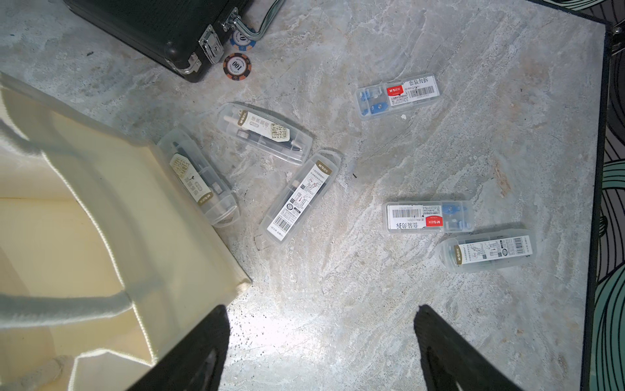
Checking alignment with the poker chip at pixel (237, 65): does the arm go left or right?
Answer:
Left
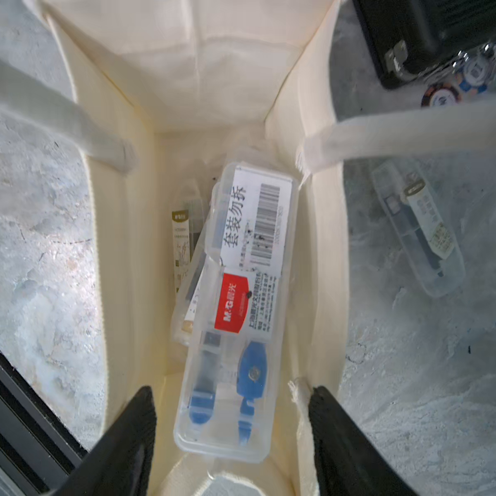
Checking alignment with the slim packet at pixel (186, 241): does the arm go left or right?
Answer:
Left
